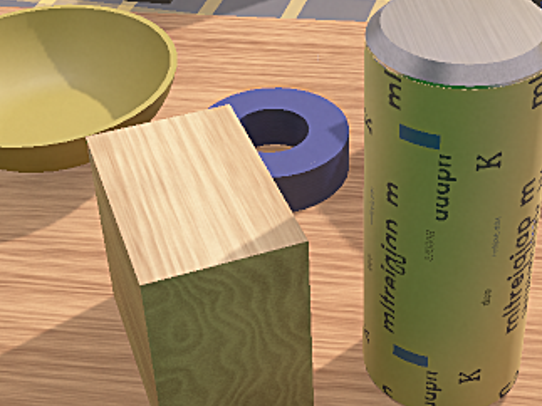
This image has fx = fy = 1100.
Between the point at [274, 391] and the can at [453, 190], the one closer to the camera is the can at [453, 190].
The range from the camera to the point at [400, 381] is 14 inches.
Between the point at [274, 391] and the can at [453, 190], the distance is 4 inches.
